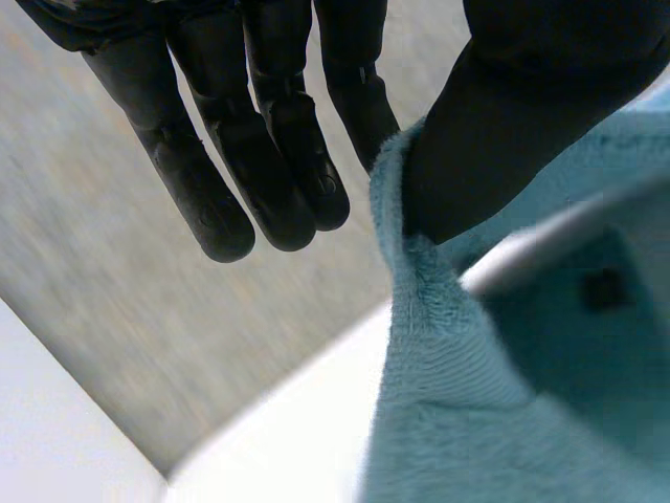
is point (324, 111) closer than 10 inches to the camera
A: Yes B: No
B

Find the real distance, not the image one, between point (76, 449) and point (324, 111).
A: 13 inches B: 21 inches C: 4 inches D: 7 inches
B

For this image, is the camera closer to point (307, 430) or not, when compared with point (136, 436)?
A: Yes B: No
A

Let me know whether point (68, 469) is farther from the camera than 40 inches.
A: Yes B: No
B

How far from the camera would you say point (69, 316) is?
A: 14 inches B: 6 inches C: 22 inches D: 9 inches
C

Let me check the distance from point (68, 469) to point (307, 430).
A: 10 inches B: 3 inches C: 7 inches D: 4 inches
A

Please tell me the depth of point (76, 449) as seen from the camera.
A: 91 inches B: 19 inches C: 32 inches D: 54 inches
B

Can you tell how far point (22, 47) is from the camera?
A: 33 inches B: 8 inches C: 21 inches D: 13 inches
C

